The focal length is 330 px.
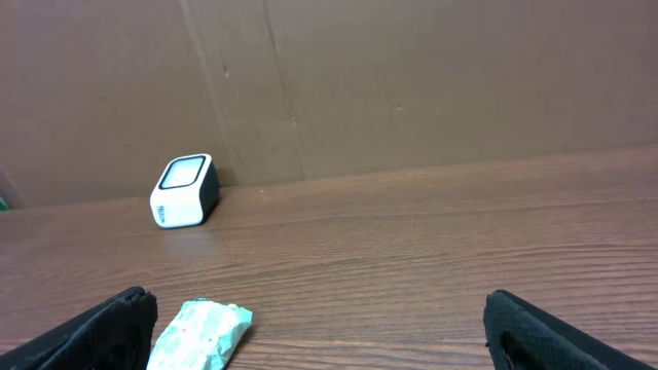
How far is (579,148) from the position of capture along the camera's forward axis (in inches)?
22.04

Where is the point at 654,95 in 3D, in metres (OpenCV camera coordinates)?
(0.504, -0.136, 0.509)

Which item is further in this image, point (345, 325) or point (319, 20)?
point (319, 20)

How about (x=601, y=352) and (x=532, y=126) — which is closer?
(x=601, y=352)

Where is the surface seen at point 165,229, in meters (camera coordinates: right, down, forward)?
(-0.280, 0.080, 0.577)

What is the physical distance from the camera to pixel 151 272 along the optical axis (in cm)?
46.2

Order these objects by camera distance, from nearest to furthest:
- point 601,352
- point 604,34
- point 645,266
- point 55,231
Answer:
1. point 601,352
2. point 645,266
3. point 604,34
4. point 55,231

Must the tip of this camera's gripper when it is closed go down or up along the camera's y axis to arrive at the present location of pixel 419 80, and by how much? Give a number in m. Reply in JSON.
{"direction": "up", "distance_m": 0.207}

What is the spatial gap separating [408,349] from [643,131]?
553 millimetres

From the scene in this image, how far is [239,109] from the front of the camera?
0.628 metres

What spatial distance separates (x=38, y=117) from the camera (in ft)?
2.379

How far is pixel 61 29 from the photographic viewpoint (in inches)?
24.56

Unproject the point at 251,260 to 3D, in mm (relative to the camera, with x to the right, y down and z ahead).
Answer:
(-100, 103, 447)

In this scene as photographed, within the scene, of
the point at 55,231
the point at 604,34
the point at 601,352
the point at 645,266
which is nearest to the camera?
the point at 601,352

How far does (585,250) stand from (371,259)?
0.749 feet

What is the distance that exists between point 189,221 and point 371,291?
0.350 m

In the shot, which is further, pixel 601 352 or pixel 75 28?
pixel 75 28

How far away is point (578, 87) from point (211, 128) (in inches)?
25.26

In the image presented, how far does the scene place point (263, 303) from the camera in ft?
1.210

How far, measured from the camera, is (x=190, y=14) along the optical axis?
56.8 centimetres

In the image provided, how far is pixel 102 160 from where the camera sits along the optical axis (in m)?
0.744

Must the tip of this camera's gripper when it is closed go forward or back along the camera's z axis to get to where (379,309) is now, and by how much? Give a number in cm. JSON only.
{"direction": "forward", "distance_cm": 23.5}

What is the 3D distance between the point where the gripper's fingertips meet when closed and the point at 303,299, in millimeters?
284

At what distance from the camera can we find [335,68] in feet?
1.865

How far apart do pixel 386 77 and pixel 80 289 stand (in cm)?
55.8

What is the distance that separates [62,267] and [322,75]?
1.714ft

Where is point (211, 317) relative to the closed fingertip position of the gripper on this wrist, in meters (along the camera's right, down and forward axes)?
(-0.108, 0.091, 0.219)
